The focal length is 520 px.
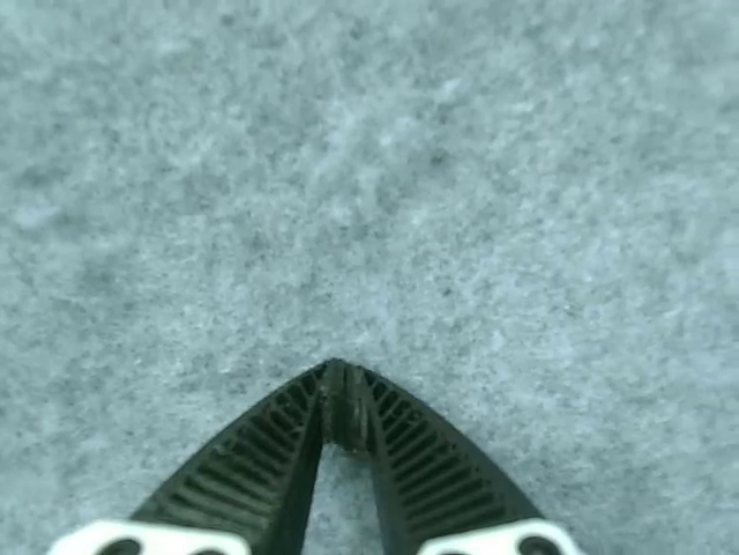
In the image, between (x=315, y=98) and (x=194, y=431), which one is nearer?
(x=315, y=98)

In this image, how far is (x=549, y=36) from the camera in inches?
3.73

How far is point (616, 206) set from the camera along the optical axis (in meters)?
0.102

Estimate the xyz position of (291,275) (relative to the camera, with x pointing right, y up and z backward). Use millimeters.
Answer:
(-19, 1, -109)

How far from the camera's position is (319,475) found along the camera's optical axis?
11.8cm

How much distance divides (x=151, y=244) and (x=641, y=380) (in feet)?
0.348

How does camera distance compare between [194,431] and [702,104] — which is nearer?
[702,104]

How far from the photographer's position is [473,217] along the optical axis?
10.4 cm

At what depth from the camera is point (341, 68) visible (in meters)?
0.098

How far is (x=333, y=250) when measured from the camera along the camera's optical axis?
0.351ft

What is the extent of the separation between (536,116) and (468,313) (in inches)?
1.61

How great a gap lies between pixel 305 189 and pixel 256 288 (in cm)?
2.4

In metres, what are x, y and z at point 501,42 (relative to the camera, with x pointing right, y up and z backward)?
(0.022, 0.043, -0.095)

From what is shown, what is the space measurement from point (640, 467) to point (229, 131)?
0.366 feet

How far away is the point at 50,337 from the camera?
0.379 feet

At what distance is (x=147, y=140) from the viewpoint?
0.104 m

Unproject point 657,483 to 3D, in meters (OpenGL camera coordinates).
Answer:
(0.060, -0.045, -0.114)

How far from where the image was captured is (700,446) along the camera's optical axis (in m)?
0.112
